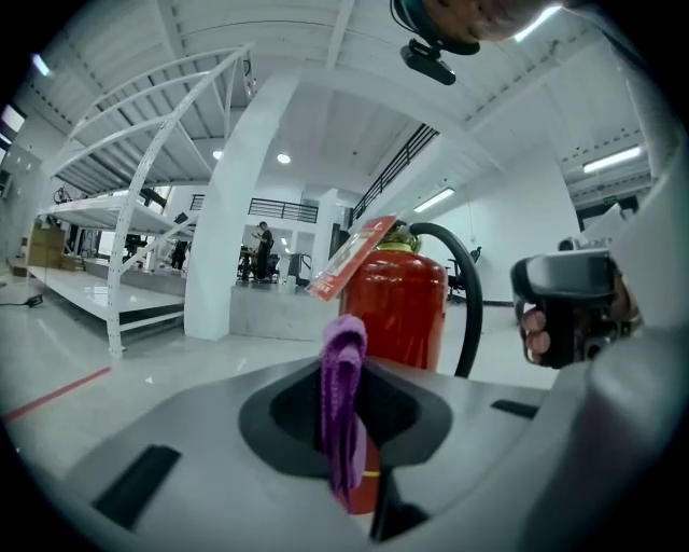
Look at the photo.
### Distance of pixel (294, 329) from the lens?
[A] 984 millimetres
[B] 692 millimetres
A

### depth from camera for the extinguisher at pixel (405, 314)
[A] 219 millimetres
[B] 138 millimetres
B

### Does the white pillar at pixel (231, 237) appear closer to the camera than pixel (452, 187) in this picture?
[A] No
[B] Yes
B

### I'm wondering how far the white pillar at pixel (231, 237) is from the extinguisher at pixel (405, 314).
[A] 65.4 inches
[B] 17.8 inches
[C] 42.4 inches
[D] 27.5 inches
C

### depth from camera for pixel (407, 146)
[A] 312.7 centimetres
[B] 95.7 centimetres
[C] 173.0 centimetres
A

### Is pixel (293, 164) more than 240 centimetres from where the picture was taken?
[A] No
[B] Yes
B

